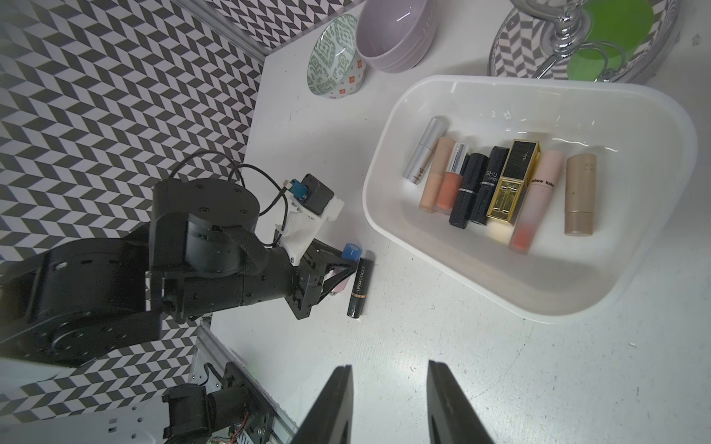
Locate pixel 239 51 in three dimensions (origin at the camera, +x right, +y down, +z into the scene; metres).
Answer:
(-0.356, -0.448, 0.660)

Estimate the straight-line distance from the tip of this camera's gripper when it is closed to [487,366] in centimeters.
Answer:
20.2

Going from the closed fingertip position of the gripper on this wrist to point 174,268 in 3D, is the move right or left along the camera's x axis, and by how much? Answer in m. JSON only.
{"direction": "left", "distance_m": 0.162}

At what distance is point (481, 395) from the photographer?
0.247 meters

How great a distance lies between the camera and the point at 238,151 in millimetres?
688

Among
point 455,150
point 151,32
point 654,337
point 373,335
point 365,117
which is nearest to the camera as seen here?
point 654,337

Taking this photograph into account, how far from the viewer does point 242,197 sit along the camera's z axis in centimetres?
21.9

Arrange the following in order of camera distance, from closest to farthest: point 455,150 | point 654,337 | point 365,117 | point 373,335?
point 654,337
point 455,150
point 373,335
point 365,117

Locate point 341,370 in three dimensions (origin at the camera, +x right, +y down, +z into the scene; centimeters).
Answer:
(-1.1, 4.5, 8.5)

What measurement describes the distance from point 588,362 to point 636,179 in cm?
14.4

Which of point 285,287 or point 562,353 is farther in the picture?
point 285,287

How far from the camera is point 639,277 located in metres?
0.194

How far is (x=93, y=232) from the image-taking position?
1.639ft

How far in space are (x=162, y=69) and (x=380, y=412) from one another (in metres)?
0.762

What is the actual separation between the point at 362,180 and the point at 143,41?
570 millimetres

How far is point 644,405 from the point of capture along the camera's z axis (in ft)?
0.600

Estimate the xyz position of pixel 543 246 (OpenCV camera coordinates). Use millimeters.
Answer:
(159, 13, 232)

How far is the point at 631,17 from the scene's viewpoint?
203mm

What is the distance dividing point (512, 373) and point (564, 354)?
0.156 ft

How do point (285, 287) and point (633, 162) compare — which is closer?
point (633, 162)

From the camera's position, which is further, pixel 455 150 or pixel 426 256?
pixel 455 150

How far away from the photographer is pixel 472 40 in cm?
30.5

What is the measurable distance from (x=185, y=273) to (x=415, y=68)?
358 millimetres

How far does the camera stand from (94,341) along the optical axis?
17.8 cm

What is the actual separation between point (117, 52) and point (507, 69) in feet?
2.336

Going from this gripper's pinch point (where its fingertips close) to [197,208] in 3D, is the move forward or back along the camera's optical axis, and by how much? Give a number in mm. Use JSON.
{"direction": "forward", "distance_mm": 93}

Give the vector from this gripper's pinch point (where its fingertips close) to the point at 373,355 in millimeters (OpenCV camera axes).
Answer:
(-4, 101, 233)
